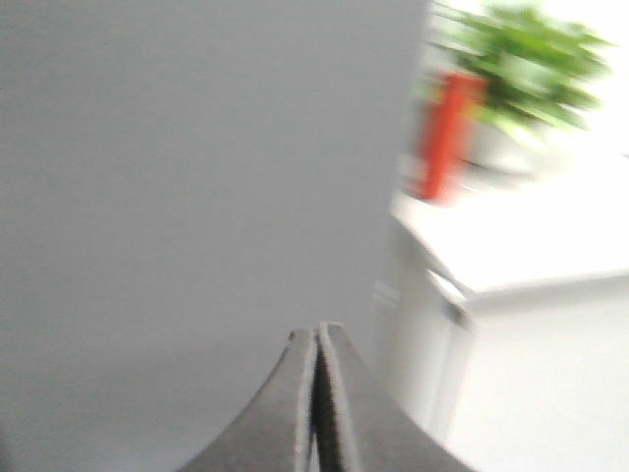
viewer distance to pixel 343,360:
95mm
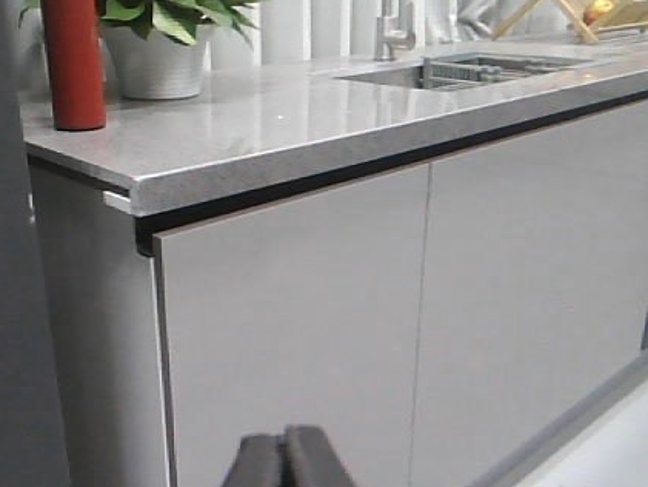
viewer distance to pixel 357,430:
1197mm
